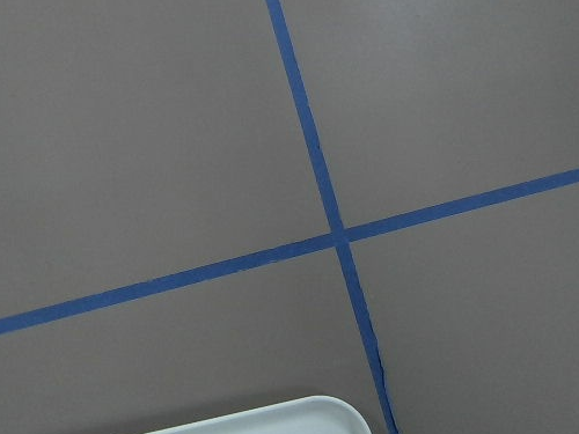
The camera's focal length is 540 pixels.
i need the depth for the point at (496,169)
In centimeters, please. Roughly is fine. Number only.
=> 39
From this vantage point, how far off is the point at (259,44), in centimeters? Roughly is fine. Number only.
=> 40
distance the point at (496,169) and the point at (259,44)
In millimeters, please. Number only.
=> 197
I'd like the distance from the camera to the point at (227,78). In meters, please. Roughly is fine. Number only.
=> 0.40
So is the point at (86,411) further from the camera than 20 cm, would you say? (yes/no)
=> yes
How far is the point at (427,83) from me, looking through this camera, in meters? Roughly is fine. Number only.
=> 0.40
